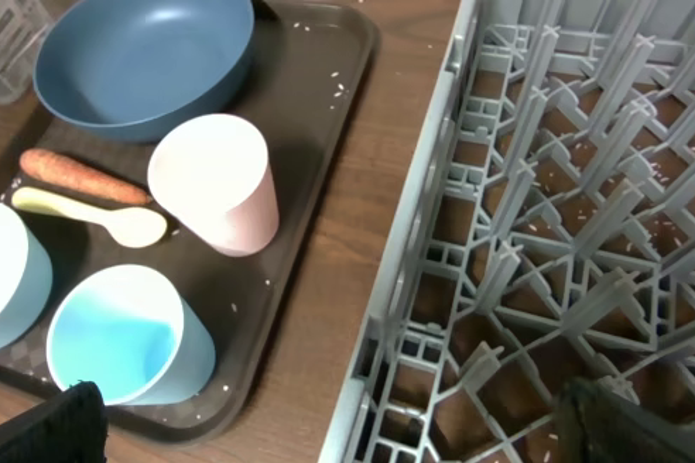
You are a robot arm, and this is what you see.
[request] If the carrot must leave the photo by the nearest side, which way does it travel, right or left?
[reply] Left
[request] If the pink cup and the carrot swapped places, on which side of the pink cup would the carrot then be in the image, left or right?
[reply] Right
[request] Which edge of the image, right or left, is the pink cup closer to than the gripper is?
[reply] Left
